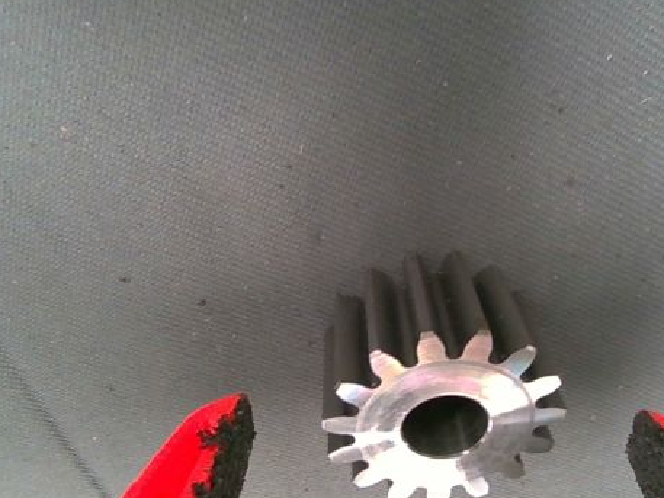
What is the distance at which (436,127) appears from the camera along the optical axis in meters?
0.092

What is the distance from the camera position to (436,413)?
0.093 meters

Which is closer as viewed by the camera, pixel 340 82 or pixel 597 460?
pixel 340 82

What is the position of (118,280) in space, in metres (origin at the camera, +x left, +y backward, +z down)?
(0.039, -0.107, 0.006)

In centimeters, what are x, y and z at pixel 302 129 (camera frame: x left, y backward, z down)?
(0.4, -9.3, -1.9)

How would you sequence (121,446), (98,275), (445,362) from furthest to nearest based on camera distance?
(121,446)
(98,275)
(445,362)

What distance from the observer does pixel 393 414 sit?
8.6cm

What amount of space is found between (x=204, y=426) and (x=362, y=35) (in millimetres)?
63

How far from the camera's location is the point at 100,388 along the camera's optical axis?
12.0 centimetres

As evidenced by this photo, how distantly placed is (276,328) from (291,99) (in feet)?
0.147

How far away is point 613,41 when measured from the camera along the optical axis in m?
0.085

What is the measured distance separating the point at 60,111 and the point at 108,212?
0.017m

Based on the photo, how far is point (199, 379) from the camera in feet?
0.389

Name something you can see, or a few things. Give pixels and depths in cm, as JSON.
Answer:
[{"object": "gear", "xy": [440, 392], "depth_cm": 8.4}, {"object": "mat", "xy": [207, 108], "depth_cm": 9.1}]

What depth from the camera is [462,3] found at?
0.273 feet

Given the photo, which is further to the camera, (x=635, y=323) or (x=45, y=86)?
(x=635, y=323)

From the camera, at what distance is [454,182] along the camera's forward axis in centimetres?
9.7
